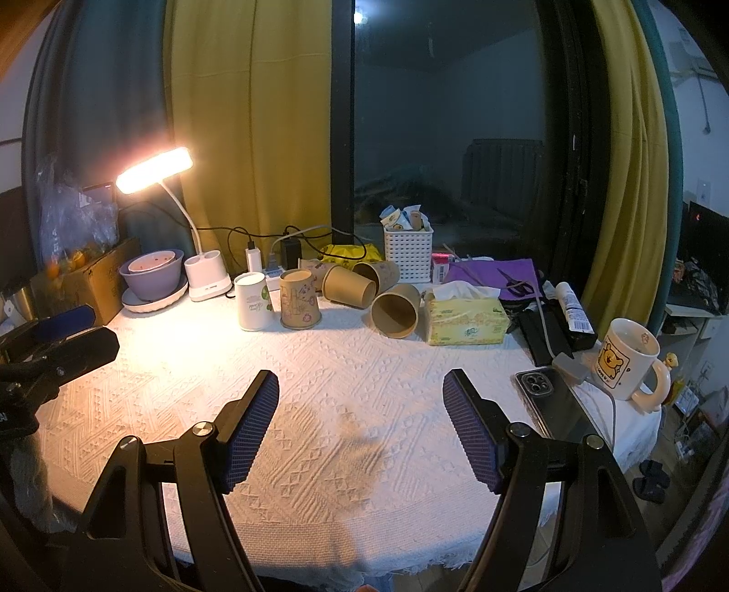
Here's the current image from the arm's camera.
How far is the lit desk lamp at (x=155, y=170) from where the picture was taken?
I'd say 34 cm.

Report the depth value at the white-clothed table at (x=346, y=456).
It's 25 cm away.

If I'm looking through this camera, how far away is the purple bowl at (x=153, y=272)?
About 45 cm.

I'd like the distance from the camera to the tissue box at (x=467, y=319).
38 cm.

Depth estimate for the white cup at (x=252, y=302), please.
Maybe 43 cm.

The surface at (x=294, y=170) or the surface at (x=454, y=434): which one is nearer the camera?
That would be the surface at (x=454, y=434).

